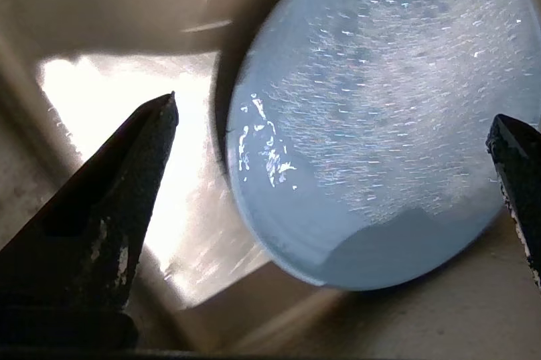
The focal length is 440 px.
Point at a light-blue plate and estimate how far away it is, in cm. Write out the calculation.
Location: (393, 109)
Edge pixels: (239, 213), (535, 4)
Size in pixels = √((535 − 239)² + (213 − 4)²) = 362 px
True size ≈ 19.9 cm
Depth = focal length × true size ÷ size in pixels = 440 × 19.9 ÷ 362 = 24.2 cm
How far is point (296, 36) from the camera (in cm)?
20.7
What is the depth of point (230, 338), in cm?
25.9
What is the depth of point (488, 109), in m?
0.263
